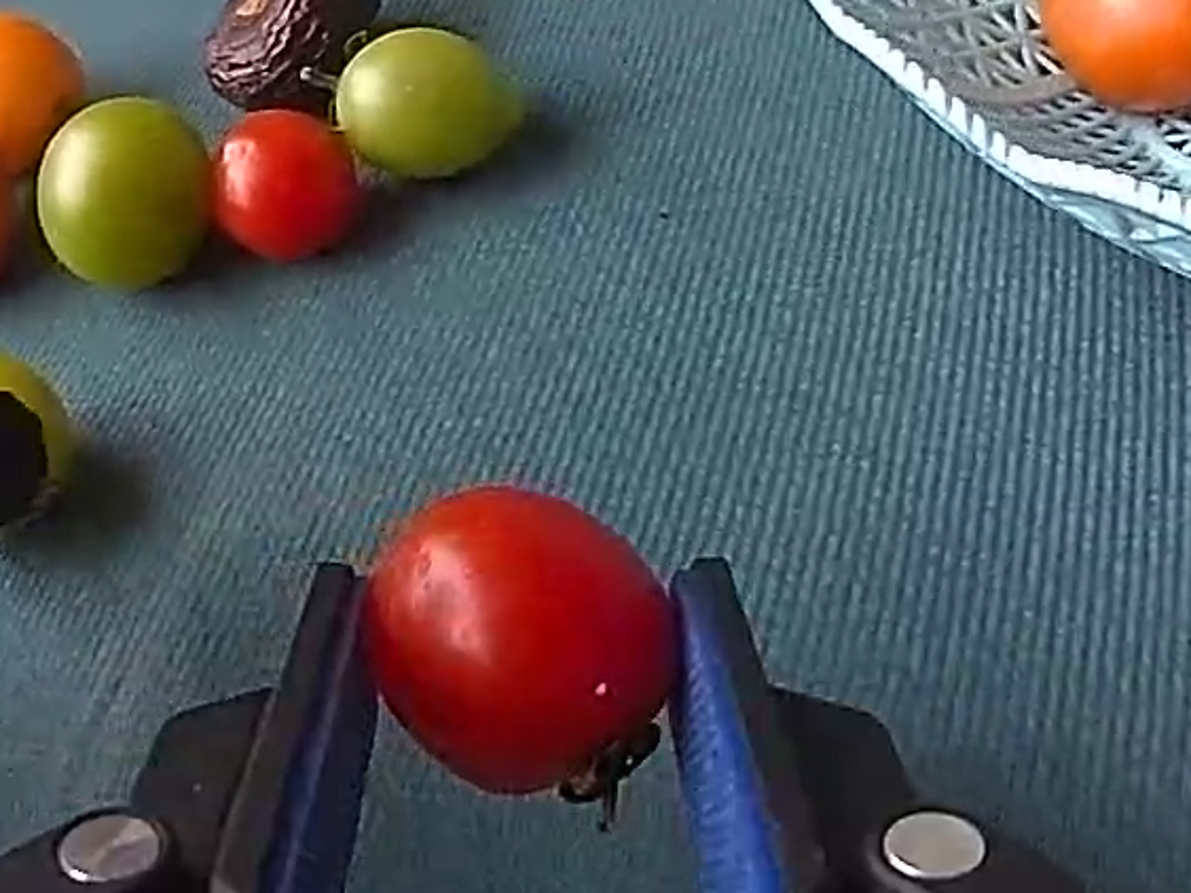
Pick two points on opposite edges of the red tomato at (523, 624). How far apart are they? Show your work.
Actual span ≈ 2.7 cm
Edge pixels: (486, 791), (552, 496)
Span in pixels = sqrt((552 - 486)^2 + (791 - 496)^2) = 302 px
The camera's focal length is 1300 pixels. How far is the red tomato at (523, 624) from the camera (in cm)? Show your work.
Distance from the camera = focal length * actual span / span in pixels = 1300 * 2.7 / 302 = 11.6 cm
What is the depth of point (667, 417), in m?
0.190
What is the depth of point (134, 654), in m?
0.184
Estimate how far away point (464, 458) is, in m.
0.194
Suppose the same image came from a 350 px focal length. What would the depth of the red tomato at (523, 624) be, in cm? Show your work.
Distance from the camera = focal length * actual span / span in pixels = 350 * 2.7 / 302 = 3.1 cm
